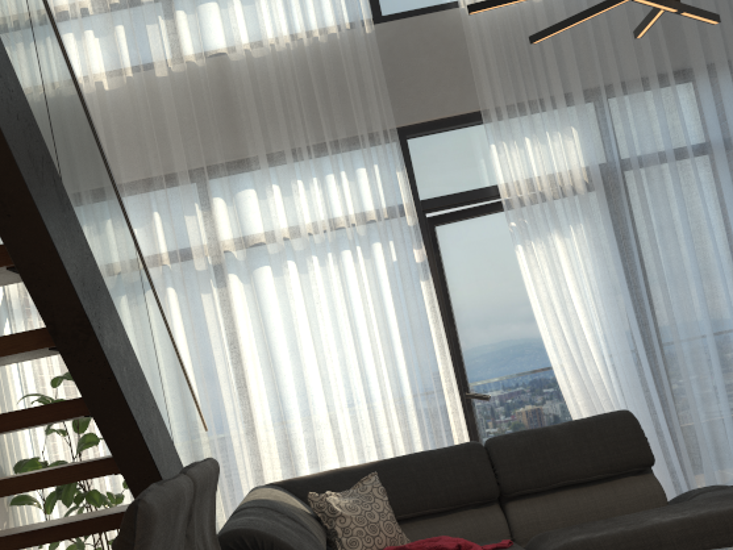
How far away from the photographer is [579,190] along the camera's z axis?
652cm

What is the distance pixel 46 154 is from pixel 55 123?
45 centimetres

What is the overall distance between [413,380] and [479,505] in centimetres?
170

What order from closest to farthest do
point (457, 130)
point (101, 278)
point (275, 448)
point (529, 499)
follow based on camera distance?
point (101, 278) < point (529, 499) < point (275, 448) < point (457, 130)

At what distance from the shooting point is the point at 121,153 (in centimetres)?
644

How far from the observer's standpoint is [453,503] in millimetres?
4713

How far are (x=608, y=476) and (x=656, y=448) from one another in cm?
165

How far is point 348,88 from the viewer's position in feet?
21.9

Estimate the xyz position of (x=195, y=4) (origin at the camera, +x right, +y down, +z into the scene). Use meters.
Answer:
(-0.97, -1.53, 6.62)

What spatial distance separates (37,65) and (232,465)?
3.86 m

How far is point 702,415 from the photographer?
6530mm

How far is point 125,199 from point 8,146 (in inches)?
172

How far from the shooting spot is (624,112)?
657cm

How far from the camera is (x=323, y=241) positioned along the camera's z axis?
6497 mm

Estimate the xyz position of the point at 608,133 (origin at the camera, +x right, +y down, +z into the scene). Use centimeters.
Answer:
(134, -78, 655)

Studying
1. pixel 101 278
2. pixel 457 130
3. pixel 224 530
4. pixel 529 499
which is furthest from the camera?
pixel 457 130

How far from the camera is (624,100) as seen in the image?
659 centimetres

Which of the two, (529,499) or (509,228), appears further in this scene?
(509,228)

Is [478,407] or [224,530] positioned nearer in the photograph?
[224,530]

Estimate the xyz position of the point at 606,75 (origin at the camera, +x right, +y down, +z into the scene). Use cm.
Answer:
(135, -112, 666)

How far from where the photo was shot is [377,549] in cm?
443

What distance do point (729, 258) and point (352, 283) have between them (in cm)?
213

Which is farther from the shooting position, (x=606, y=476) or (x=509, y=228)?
(x=509, y=228)
